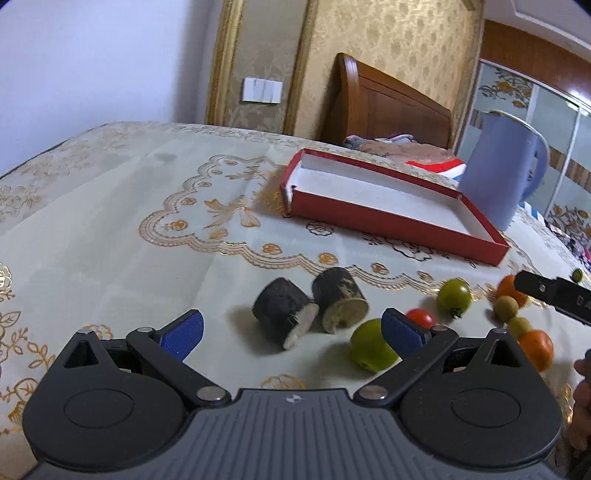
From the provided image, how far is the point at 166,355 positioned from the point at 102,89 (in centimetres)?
94.4

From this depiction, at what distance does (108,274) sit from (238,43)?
0.922 m

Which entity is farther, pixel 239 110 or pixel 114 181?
pixel 239 110

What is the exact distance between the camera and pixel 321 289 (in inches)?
7.54

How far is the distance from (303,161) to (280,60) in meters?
0.727

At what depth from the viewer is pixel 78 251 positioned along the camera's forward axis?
19.8 centimetres

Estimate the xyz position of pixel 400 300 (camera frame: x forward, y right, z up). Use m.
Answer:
(0.232, 0.096, -0.049)

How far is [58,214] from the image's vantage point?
23.2 centimetres

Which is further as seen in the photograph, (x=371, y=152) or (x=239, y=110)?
(x=371, y=152)

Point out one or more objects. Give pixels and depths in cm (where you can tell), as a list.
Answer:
- glossy cherry tomato (421, 318)
- tabletop (110, 236): 22.6 cm
- smooth green fruit (369, 351): 15.8 cm
- green tomato (453, 297): 21.2 cm
- red box lid (391, 225): 30.7 cm

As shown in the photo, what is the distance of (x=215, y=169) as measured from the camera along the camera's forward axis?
407 mm

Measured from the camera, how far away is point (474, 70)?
218.2 cm

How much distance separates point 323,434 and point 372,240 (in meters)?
0.281

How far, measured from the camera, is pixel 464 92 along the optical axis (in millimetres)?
2282

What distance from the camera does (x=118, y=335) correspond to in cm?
14.6

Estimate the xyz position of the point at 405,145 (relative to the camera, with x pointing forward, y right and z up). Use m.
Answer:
(1.448, 0.657, 0.586)

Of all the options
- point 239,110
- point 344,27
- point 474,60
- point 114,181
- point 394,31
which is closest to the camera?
point 114,181

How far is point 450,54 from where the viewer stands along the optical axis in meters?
1.803
